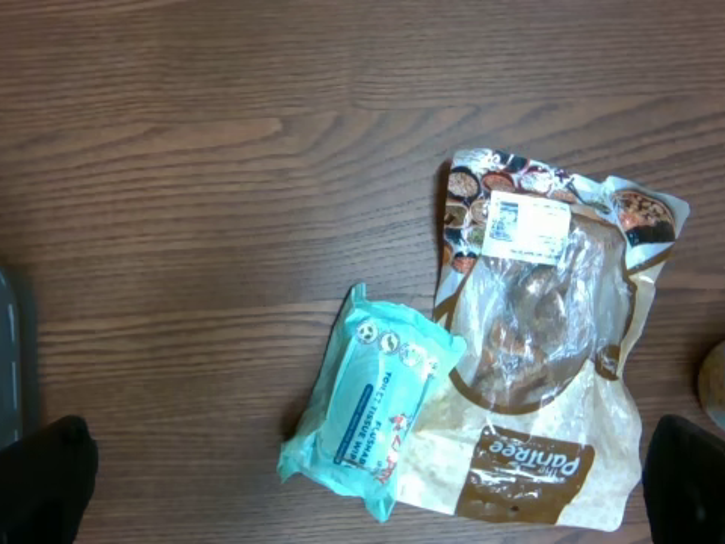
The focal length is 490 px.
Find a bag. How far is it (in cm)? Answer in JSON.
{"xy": [391, 355], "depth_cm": 29.4}
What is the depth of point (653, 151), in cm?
33.2
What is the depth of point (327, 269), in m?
0.32
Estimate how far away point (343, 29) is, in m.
0.33
